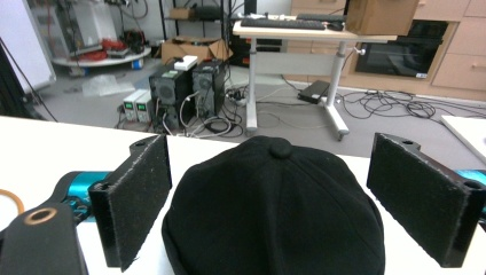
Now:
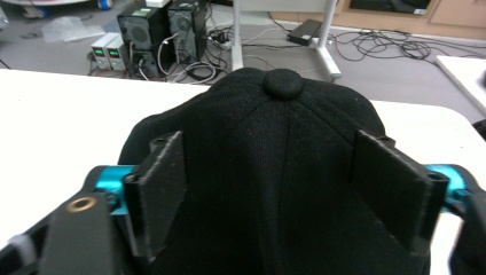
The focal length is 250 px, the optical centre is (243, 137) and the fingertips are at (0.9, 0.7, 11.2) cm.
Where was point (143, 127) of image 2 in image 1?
[193, 172]
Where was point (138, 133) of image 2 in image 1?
[190, 175]
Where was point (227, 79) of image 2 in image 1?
[248, 144]
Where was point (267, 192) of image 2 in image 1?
[270, 211]
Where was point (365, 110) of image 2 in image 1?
[334, 165]
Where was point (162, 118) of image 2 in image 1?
[206, 167]
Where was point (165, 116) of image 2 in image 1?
[208, 165]
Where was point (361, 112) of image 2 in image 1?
[331, 167]
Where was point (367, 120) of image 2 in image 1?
[335, 172]
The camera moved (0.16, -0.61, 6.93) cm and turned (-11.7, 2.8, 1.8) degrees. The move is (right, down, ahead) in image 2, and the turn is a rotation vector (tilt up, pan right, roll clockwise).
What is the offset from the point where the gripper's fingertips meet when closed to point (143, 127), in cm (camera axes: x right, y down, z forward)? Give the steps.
In image 1: (193, 172)
Lens distortion: small
Without the rotation = (193, 172) rotated by (11.7, -2.8, -1.8) degrees = (181, 123)
Parallax in x = 181 - 143 = 38 px
Pixels from centre = 181 - 243 = -62 px
Depth = (focal length * move right - pixels from centre * move ahead) / parallax = (250 * 0.16 - (-62) * 6.93) / 38 = (40 - (-429.66)) / 38 = 469.66 / 38 = 12.4 cm
Right of the camera = (x - centre x) * depth / focal length = (143 - 243) * 12.4 / 250 = -5.0 cm
Down from the camera = (y - centre y) * depth / focal length = (127 - 137) * 12.4 / 250 = -0.5 cm
From the fingertips = (right, down, depth) - fingertips = (-5.0, -0.5, 12.4) - (0.9, 0.7, 11.2) = (-5.9, -1.2, 1.2) cm
Between the fingers? no
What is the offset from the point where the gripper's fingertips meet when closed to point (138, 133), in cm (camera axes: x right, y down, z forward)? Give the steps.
In image 1: (190, 175)
Lens distortion: small
Without the rotation = (190, 175) rotated by (11.7, -2.8, -1.8) degrees = (178, 126)
Parallax in x = 178 - 138 = 40 px
Pixels from centre = 178 - 243 = -65 px
Depth = (focal length * move right - pixels from centre * move ahead) / parallax = (250 * 0.16 - (-65) * 6.93) / 40 = (40 - (-450.45)) / 40 = 490.45 / 40 = 12.3 cm
Right of the camera = (x - centre x) * depth / focal length = (138 - 243) * 12.3 / 250 = -5.2 cm
Down from the camera = (y - centre y) * depth / focal length = (133 - 137) * 12.3 / 250 = -0.2 cm
From the fingertips = (right, down, depth) - fingertips = (-5.2, -0.2, 12.3) - (0.9, 0.7, 11.2) = (-6.1, -0.9, 1.1) cm
Between the fingers? no
